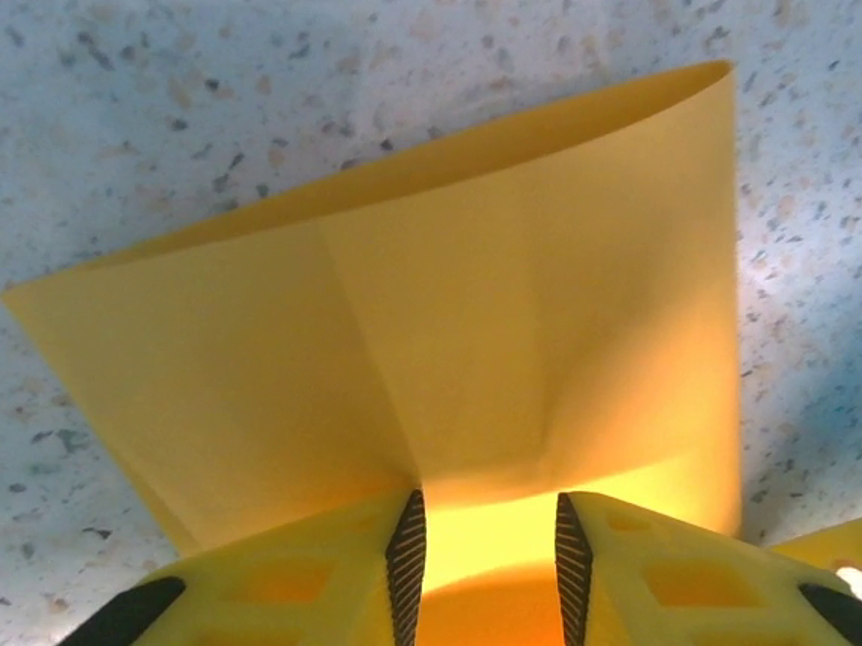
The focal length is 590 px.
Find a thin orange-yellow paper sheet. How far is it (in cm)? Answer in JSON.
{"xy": [484, 318], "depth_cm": 8.9}
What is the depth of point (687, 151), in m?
0.094
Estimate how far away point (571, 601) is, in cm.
8.0
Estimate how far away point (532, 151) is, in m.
0.085
